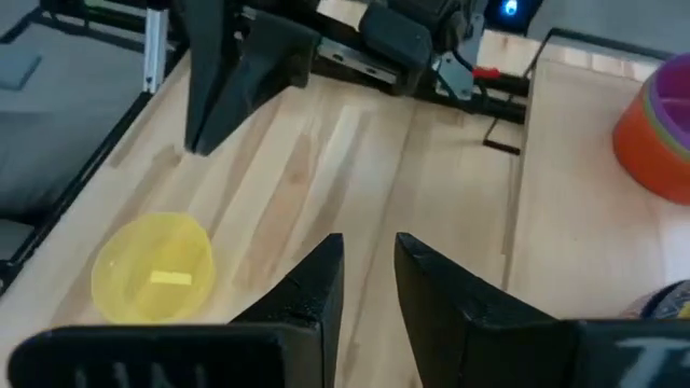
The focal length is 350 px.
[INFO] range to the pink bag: Can't see any pink bag.
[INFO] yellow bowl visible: Yes.
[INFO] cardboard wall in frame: No.
